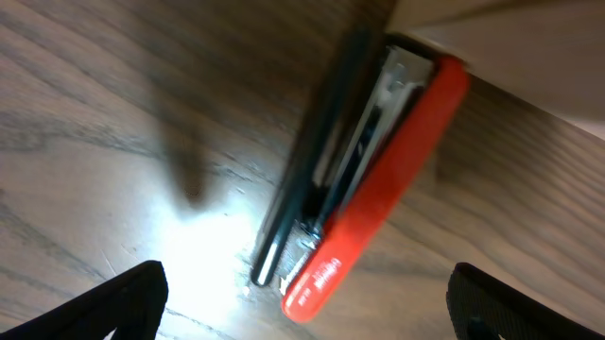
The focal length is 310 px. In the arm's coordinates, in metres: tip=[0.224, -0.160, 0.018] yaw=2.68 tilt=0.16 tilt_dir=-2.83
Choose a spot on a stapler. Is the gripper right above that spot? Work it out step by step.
Stapler: pixel (337, 209)
Spot straight below the gripper: (298, 259)
Offset right in the picture: about 0.013 m
Offset up in the picture: about 0.017 m
Picture right, in the arm's axes = (cos(yaw), sin(yaw)) = (cos(2.68), sin(2.68)) = (-0.895, 0.445)
Picture up, in the arm's axes = (-sin(yaw), cos(yaw)) = (-0.445, -0.895)
Move = offset right * picture right + offset up * picture up = 0.013 * (-0.895, 0.445) + 0.017 * (-0.445, -0.895) = (-0.019, -0.009) m
Goal = tip + move = (0.224, -0.160) + (-0.019, -0.009) = (0.205, -0.169) m
Length of the move = sqrt((-0.019)^2 + (-0.009)^2) = 0.021 m
Lined up (within 0.02 m)? 0.021 >= 0.02, so no
